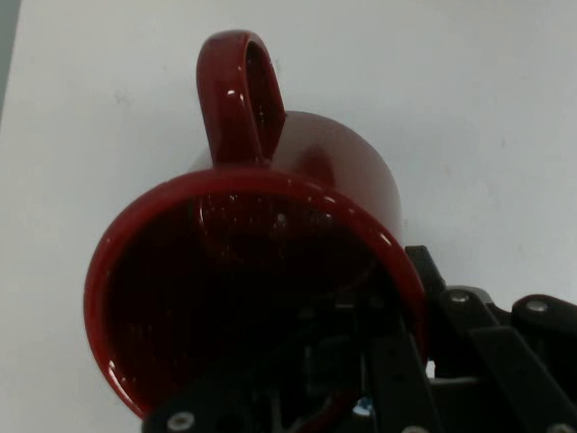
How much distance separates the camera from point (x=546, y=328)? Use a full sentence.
Relative to the camera, point (x=546, y=328) sits at a depth of 13.7 centimeters.
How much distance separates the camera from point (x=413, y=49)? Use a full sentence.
Relative to the camera, point (x=413, y=49) sits at a depth of 32.4 centimeters.
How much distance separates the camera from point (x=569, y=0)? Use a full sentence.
Relative to the camera, point (x=569, y=0) sits at a depth of 30.8 centimeters.
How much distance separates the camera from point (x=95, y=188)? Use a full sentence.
Relative to the camera, point (x=95, y=188) sits at a depth of 36.7 centimeters.
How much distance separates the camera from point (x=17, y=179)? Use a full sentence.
Relative to the camera, point (x=17, y=179) sits at a depth of 38.1 centimeters.
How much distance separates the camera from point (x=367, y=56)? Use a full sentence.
Relative to the camera, point (x=367, y=56) sits at a depth of 33.0 centimeters.
